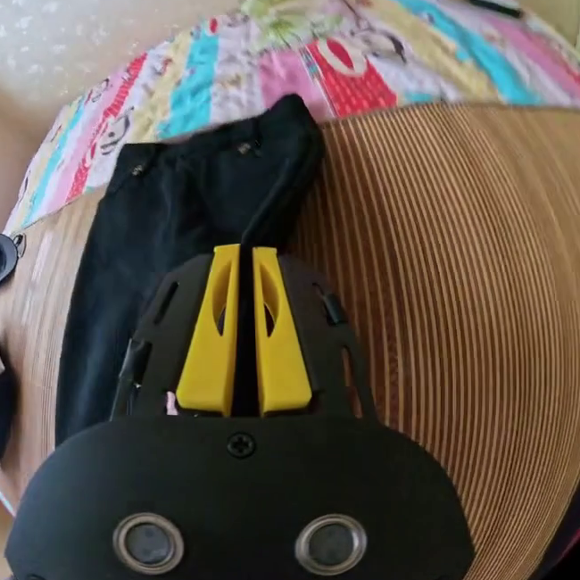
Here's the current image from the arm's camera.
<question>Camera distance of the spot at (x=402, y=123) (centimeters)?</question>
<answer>26.4 cm</answer>
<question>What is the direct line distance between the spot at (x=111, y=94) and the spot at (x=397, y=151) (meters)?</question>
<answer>0.917 m</answer>
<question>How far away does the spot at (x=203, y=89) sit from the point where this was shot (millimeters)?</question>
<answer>389 mm</answer>
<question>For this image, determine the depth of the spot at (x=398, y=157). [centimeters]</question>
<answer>25.5 cm</answer>
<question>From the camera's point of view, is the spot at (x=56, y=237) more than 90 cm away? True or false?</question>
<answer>False</answer>
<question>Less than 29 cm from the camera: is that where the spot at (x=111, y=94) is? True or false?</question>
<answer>False</answer>
